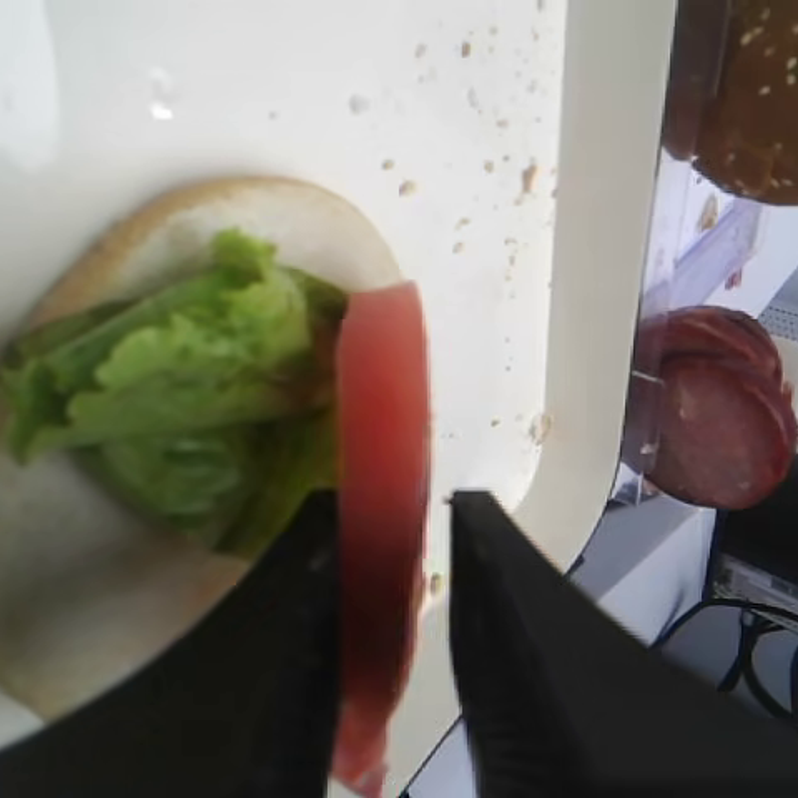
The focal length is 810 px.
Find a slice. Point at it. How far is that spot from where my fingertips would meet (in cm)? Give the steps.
Where the fingertips would meet: at (404, 548), depth ≈ 12.1 cm
Slice: at (378, 516), depth ≈ 10.2 cm
Ahead = object depth − fingertip depth = 10.2 − 12.1 = -1.9 cm
Right of the fingertips ≈ -0.3 cm
Down from the fingertips ≈ -0.8 cm
Straight-line distance = √(ahead² + right² + down²) = √((-1.9)² + (-0.3)² + (-0.8)²) = 2.1 cm
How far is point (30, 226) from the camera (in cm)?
10.7
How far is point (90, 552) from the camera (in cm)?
11.5
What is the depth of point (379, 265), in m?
0.149
